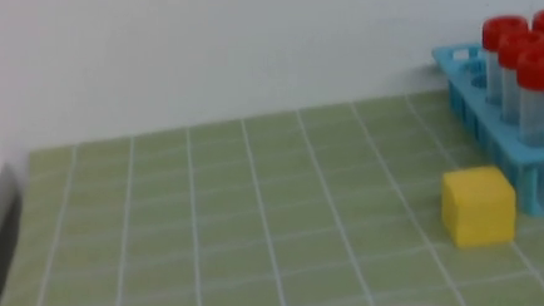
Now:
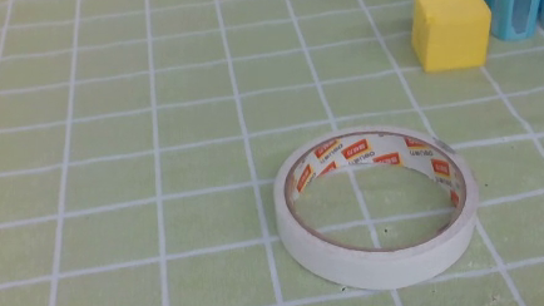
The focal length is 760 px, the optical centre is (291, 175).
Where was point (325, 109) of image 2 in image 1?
[362, 286]
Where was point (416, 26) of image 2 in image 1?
[445, 207]
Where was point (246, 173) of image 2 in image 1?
out of view
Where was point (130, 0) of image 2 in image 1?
[177, 184]
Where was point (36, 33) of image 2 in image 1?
[90, 217]
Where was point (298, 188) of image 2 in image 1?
out of view
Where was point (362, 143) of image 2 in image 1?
out of view
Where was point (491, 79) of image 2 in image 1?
[521, 254]
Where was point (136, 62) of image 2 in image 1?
[181, 242]
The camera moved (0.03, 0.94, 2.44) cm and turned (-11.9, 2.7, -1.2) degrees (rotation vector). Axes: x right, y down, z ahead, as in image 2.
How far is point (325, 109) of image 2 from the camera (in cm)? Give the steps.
Match in image 1: (362, 286)
Lens distortion: small
Corrected for the turn = (362, 286) rotated by (11.9, -2.7, 1.2) degrees = (325, 128)
Shift in y = 128 - 109 = 19 px
Pixels from centre = 128 - 175 = -47 px
Depth = (focal length * move down - pixels from centre * move ahead) / shift = (760 * 0.94 - (-47) * 2.44) / 19 = (714.4 - (-114.68)) / 19 = 829.08 / 19 = 43.6 cm
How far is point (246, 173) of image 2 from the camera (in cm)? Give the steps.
Match in image 1: out of view, so can't triangulate
Estimated depth ≈ 40.5 cm
